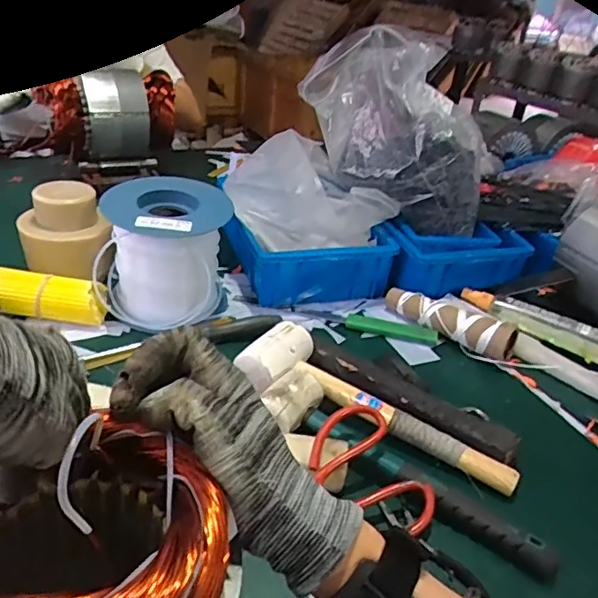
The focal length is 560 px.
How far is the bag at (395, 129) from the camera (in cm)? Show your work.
Endpoints: (370, 26), (461, 235)
Real size ~ 31.9 cm
Size in pixels = sqrt((461 - 370)**2 + (235 - 26)**2) = 228 px
Depth = focal length * real size / size in pixels = 560 * 31.9 / 228 = 78.4 cm
